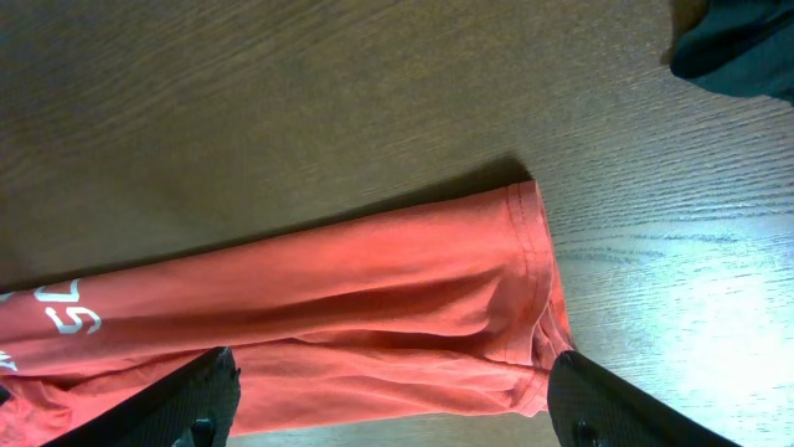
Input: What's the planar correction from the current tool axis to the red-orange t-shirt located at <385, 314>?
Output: 0.6 centimeters to the left, 8.9 centimeters down
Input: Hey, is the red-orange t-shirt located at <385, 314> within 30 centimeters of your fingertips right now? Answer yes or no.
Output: yes
